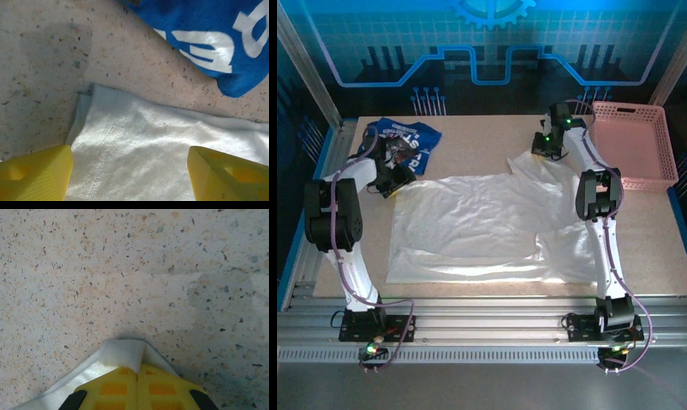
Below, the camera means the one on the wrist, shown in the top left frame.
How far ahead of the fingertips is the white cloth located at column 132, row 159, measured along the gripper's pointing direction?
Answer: 18 millimeters
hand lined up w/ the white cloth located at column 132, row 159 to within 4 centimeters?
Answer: yes
